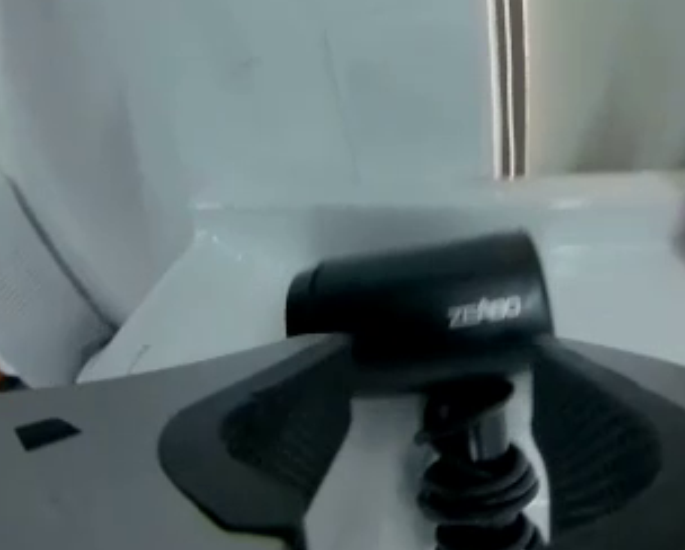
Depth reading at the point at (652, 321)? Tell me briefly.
Measured from the camera, the point at (652, 321) is 153 mm away.
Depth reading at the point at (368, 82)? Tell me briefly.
Measured from the camera, the point at (368, 82) is 203 mm away.
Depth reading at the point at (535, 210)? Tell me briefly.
Measured from the camera, the point at (535, 210) is 183 mm away.
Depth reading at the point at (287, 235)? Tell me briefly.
Measured from the camera, the point at (287, 235) is 271 mm away.
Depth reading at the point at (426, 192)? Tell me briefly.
Measured from the camera, the point at (426, 192) is 217 mm away.
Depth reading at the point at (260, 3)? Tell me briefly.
Measured from the camera, the point at (260, 3) is 188 mm away.
